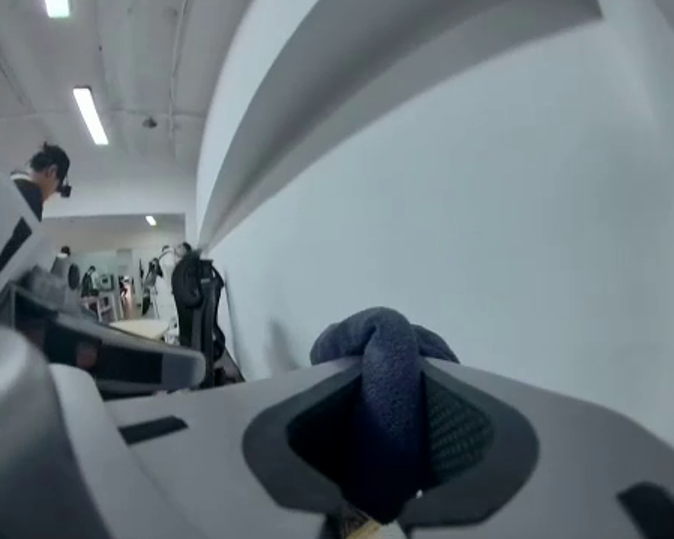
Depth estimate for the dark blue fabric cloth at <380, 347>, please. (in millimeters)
92 millimeters

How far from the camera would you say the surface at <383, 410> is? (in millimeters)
78 millimeters

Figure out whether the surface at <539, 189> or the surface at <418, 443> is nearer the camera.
the surface at <418, 443>

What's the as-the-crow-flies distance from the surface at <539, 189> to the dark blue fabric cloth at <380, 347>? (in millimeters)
260 millimeters

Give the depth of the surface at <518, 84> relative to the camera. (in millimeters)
167 millimeters

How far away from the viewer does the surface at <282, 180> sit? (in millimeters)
768 millimeters

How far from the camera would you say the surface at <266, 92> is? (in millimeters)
473 millimeters

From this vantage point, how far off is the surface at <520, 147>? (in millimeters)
190 millimeters

